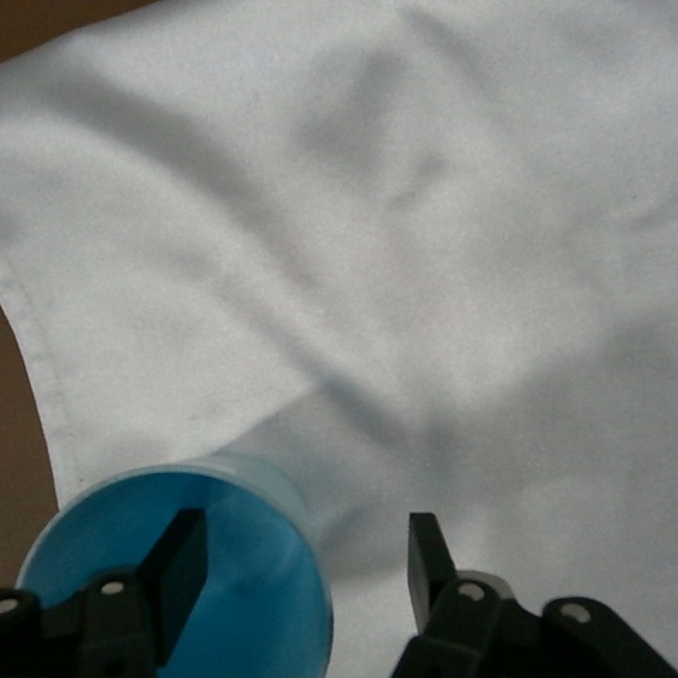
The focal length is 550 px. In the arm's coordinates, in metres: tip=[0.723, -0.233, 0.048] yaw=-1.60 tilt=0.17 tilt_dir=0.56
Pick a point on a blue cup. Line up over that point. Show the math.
Blue cup: pixel (225, 601)
Where the gripper would land: (325, 513)
Gap right in the picture ≈ -0.037 m
Gap up in the picture ≈ -0.030 m
Picture right, in the arm's axes = (cos(yaw), sin(yaw)) = (cos(-1.60), sin(-1.60)) = (-0.029, -1.000)
Picture up, in the arm's axes = (-sin(yaw), cos(yaw)) = (1.000, -0.029)
Move = gap right * picture right + gap up * picture up = -0.037 * (-0.029, -1.000) + (-0.030) * (1.000, -0.029) = (-0.029, 0.038) m
New position = tip + move = (0.723, -0.233) + (-0.029, 0.038) = (0.694, -0.195) m
Distance to move = sqrt((-0.029)^2 + 0.038^2) = 0.048 m
Lined up to begin with (within 0.02 m)? 0.048 >= 0.02, so no
